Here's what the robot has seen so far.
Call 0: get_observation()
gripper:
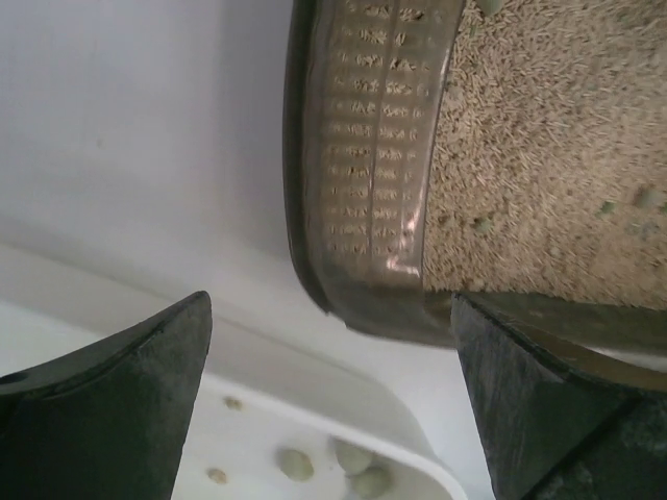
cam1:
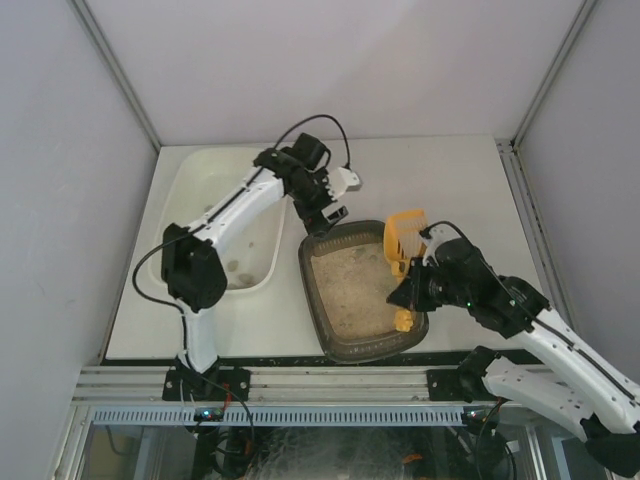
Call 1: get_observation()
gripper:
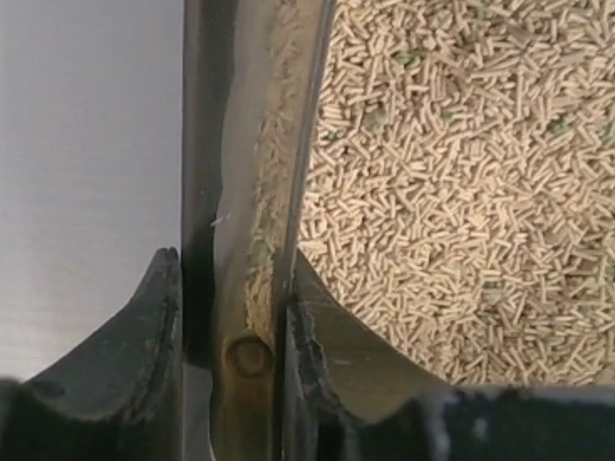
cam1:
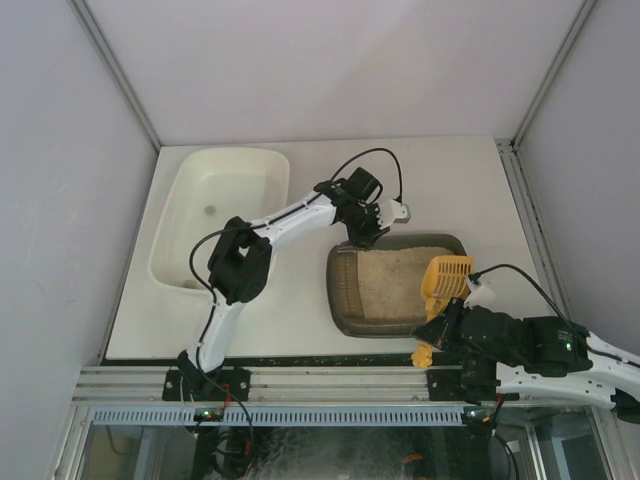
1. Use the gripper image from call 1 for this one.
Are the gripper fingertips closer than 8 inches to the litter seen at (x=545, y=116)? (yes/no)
Yes
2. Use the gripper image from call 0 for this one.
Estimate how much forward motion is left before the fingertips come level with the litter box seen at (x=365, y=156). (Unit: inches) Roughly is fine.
The along-axis distance from the fingertips to the litter box seen at (x=365, y=156) works out to 3 inches.
